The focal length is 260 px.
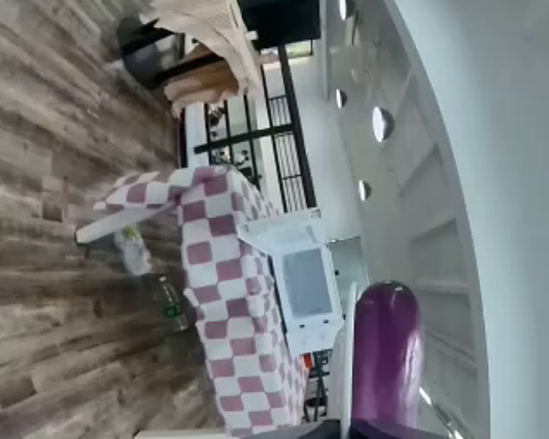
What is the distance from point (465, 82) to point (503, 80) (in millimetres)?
472

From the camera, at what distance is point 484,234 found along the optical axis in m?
1.677

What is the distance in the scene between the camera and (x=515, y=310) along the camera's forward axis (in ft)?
4.848

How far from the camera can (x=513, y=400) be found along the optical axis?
1276 millimetres

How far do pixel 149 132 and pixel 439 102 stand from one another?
7.441 ft

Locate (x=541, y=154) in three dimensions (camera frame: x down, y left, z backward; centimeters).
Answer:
(-80.1, -237.6, -170.3)

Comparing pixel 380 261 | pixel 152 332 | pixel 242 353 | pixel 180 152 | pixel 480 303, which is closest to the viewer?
pixel 242 353

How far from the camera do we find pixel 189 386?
1.451 m

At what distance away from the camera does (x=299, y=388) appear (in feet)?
3.304

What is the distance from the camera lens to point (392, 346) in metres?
0.116

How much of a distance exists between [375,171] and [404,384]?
22.350ft

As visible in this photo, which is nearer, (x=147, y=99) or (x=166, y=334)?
(x=166, y=334)

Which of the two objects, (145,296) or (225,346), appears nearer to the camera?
(225,346)

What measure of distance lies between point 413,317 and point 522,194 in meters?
2.575

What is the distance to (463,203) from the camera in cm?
178.6

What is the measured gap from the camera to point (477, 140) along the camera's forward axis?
1852 millimetres

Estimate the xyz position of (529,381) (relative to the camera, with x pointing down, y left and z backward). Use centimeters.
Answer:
(131.6, -221.0, -128.0)

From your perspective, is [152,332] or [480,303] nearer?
[152,332]

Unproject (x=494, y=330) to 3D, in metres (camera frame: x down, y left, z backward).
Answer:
(0.825, -1.764, -1.482)

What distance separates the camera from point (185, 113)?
232.7 cm

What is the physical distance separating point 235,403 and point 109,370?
618 millimetres

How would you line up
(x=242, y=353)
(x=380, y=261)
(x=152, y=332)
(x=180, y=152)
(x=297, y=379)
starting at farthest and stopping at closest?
(x=380, y=261) > (x=180, y=152) > (x=152, y=332) > (x=297, y=379) > (x=242, y=353)

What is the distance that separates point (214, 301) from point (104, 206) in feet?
1.669
